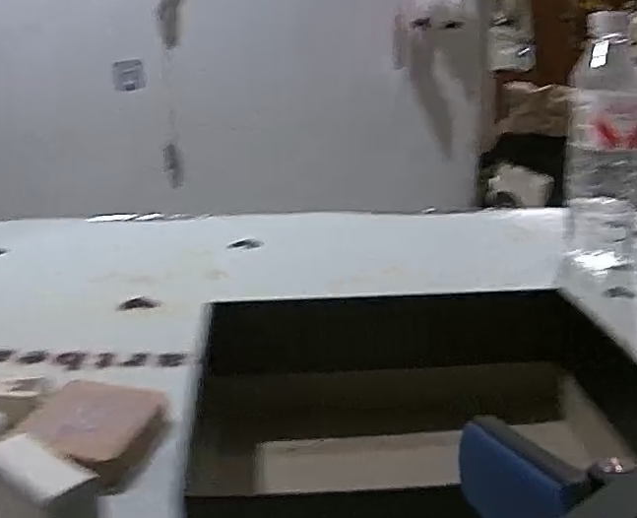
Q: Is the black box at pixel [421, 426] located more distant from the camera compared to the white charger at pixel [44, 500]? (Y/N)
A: Y
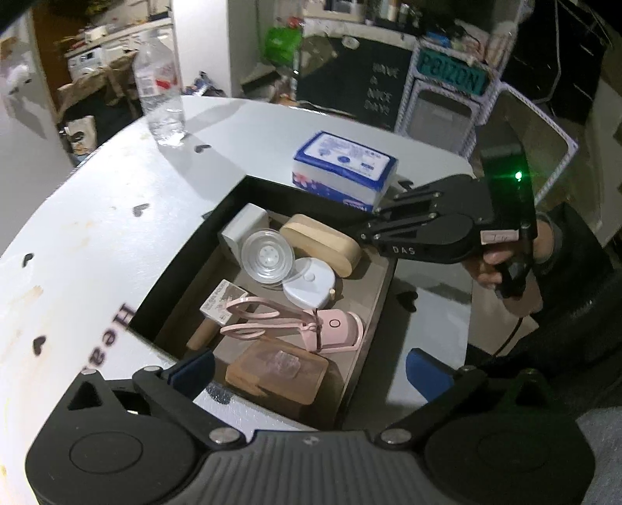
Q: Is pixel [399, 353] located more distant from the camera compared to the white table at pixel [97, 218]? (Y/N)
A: N
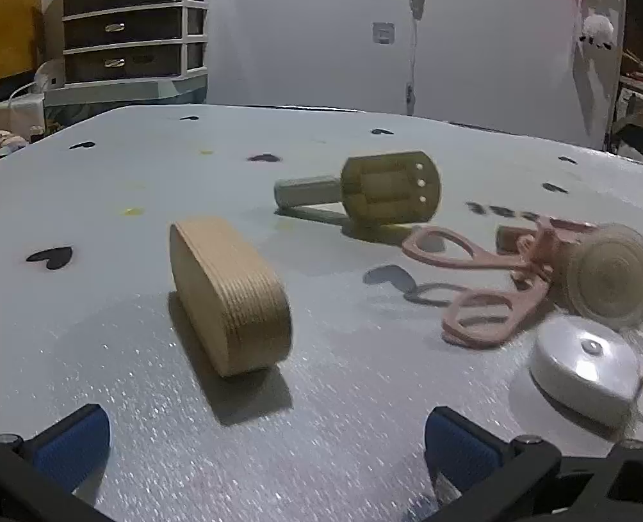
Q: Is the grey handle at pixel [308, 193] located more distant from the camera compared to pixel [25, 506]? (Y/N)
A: Y
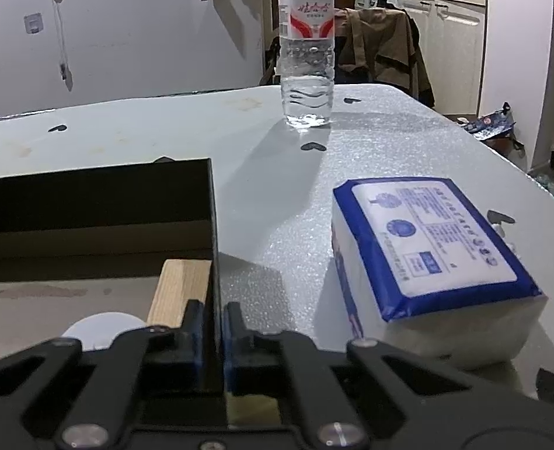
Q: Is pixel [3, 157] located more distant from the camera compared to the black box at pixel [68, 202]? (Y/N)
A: Y
